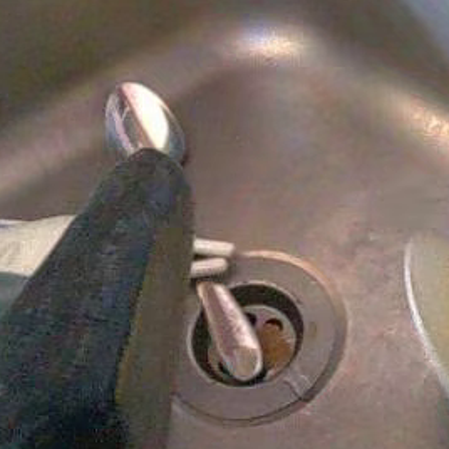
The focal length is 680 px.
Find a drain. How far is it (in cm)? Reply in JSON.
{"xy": [278, 290], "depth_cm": 30.9}
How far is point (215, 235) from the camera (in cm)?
33.5
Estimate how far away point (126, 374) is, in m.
0.061
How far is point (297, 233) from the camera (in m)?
0.329
